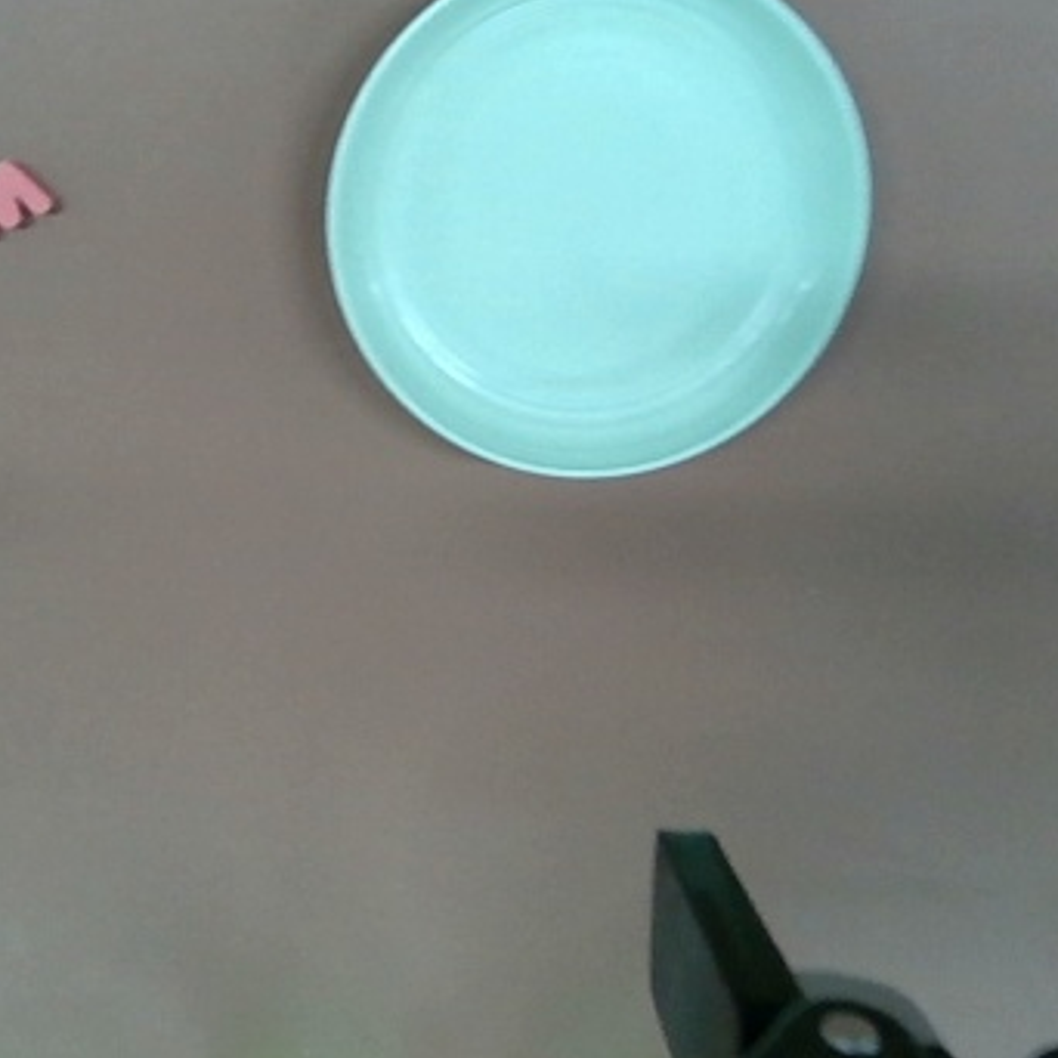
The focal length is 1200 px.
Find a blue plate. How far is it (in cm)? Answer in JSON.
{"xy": [601, 184], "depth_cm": 45.8}
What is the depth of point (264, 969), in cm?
58.8
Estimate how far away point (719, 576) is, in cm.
51.2
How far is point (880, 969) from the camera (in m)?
0.573
